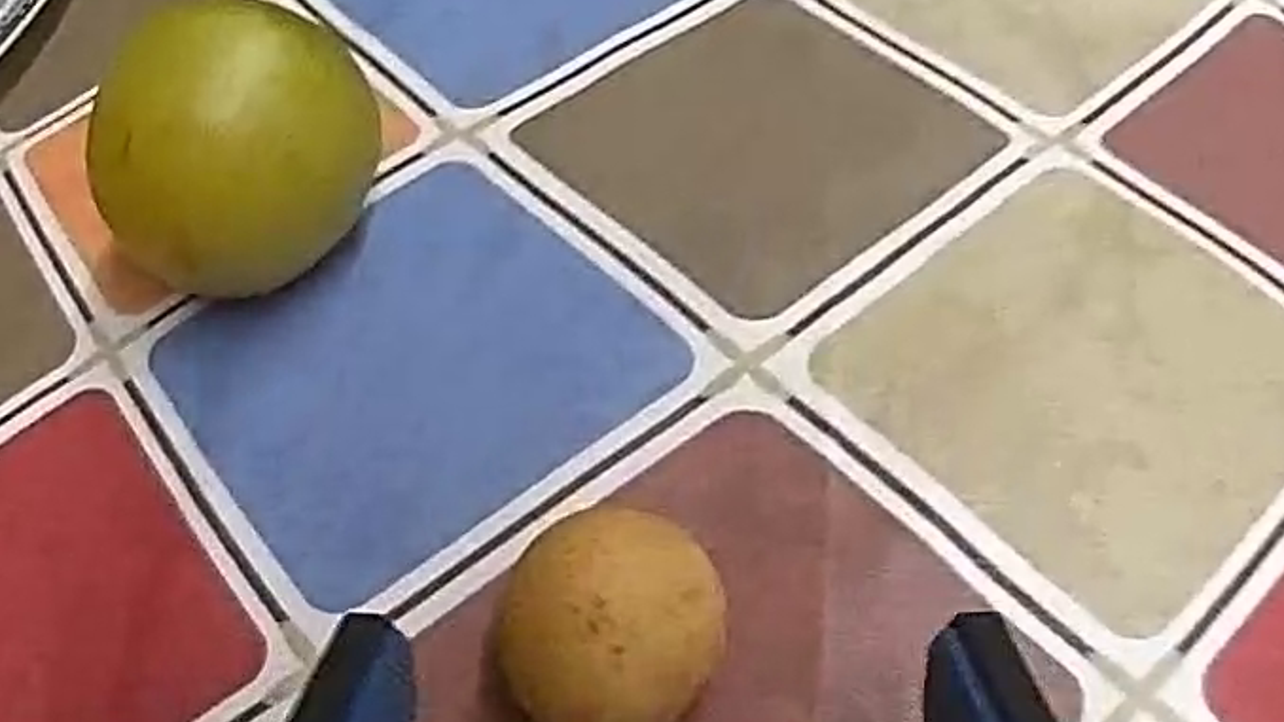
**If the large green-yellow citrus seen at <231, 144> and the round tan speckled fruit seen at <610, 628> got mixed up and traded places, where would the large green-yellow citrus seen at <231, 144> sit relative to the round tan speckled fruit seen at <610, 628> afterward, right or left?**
right

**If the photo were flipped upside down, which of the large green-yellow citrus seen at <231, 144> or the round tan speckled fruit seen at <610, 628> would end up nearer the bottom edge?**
the large green-yellow citrus

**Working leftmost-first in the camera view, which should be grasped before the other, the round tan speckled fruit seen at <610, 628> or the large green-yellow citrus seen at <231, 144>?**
the large green-yellow citrus

